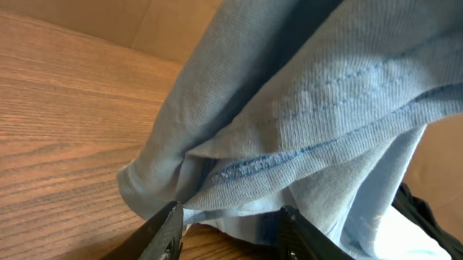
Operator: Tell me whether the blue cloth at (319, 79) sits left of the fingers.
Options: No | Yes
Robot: No
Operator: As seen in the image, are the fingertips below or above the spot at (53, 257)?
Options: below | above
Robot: above
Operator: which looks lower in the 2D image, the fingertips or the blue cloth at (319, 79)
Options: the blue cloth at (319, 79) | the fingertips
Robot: the fingertips
